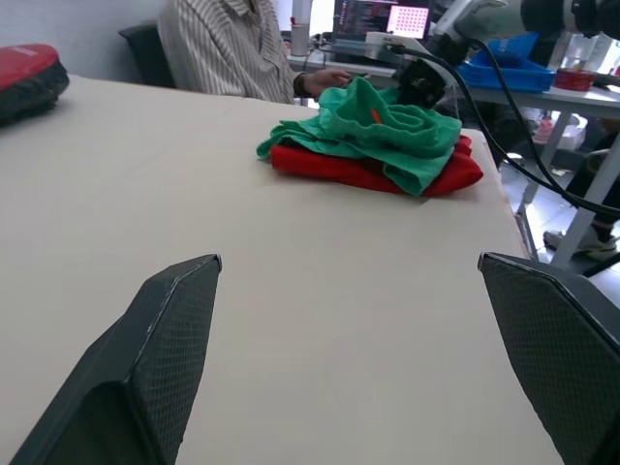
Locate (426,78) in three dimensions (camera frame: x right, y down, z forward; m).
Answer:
(0.149, -0.195, 0.484)

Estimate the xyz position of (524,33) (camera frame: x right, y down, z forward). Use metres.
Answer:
(0.246, -0.228, 0.432)

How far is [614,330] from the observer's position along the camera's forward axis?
6.1 centimetres

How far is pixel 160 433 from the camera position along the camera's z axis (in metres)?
0.062

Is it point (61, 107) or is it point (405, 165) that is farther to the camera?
point (61, 107)

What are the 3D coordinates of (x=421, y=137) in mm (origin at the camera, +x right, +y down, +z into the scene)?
(114, -97, 389)

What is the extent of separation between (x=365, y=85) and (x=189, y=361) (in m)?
0.400

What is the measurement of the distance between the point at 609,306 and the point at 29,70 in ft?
2.002

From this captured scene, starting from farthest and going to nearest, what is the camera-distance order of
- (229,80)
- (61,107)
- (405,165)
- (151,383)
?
(229,80)
(61,107)
(405,165)
(151,383)

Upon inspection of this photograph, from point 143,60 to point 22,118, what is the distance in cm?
35.4

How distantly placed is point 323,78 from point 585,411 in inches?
36.56

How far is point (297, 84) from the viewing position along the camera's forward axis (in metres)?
0.944

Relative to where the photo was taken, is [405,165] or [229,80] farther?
[229,80]

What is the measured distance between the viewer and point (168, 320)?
68 mm

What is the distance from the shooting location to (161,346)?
6.4 centimetres

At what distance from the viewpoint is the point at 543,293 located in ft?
0.247

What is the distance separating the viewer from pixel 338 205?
375 mm

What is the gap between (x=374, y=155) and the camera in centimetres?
39.6

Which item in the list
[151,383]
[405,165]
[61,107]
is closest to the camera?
[151,383]

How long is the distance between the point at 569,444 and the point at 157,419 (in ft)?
0.238

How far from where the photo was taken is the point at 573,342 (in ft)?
0.218

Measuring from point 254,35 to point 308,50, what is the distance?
19.2cm

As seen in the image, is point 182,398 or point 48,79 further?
point 48,79
